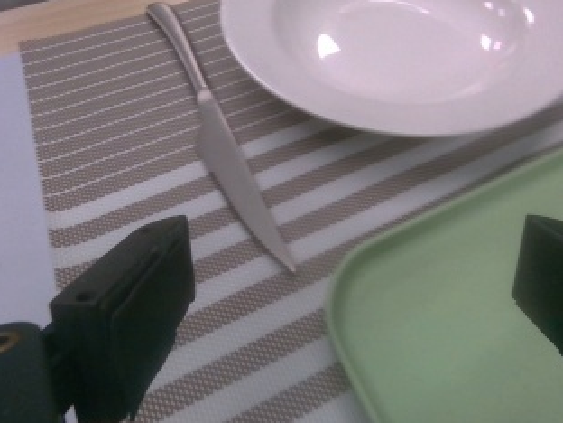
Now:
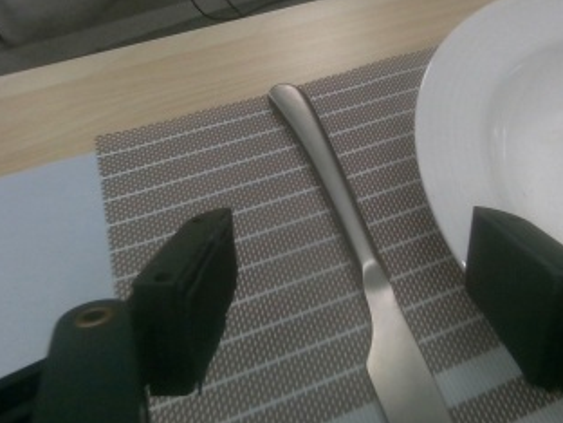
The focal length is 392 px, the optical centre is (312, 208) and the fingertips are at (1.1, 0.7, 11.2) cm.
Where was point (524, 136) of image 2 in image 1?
[313, 17]
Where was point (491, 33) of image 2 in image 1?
out of view
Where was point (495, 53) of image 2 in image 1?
out of view
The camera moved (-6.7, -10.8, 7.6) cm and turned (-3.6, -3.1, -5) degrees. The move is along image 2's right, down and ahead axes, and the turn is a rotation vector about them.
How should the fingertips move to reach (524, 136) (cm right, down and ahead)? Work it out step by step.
Same point in image 1: (313, 17)
Lens distortion: small
With the camera's turn undone = (313, 17) rotated by (3.6, 3.1, 5) degrees = (353, -13)
Disparity in x = 353 - 524 = -171 px
Pixels from centre = 353 - 312 = 41 px
Depth = (focal length × move right - pixels from centre × move ahead) / disparity = (392 × (-6.7) - 41 × 7.6) / (-171) = (-2626.4 - 311.6) / (-171) = -2938 / (-171) = 17.2 cm
Right of the camera = (x - centre x) × depth / focal length = (524 - 312) × 17.2 / 392 = 9.3 cm
Down from the camera = (y - centre y) × depth / focal length = (136 - 208) × 17.2 / 392 = -3.2 cm
Offset = (right, down, depth) - fingertips = (9.3, -3.2, 17.2) - (1.1, 0.7, 11.2) = (8.2, -3.9, 6.0) cm
Would the fingertips close on that exact spot? no
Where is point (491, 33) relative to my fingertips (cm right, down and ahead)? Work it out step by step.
Same point in image 1: out of view, so can't triangulate
Depth by eye ≈ 17.3 cm
Right of the camera = (x - centre x) × depth / focal length = (491 - 312) × 17.3 / 392 = 7.9 cm
Down from the camera = (y - centre y) × depth / focal length = (33 - 208) × 17.3 / 392 = -7.7 cm
Offset = (right, down, depth) - fingertips = (7.9, -7.7, 17.3) - (1.1, 0.7, 11.2) = (6.8, -8.4, 6.1) cm
Would the fingertips close on that exact spot? no
